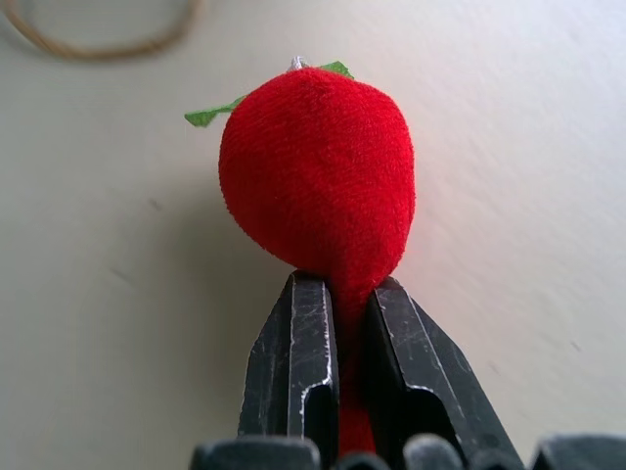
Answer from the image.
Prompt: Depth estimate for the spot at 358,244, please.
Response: 77mm.

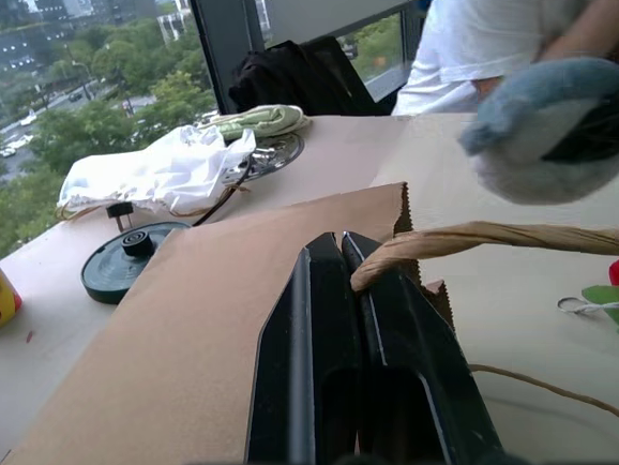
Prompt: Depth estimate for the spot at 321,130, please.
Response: 653mm.

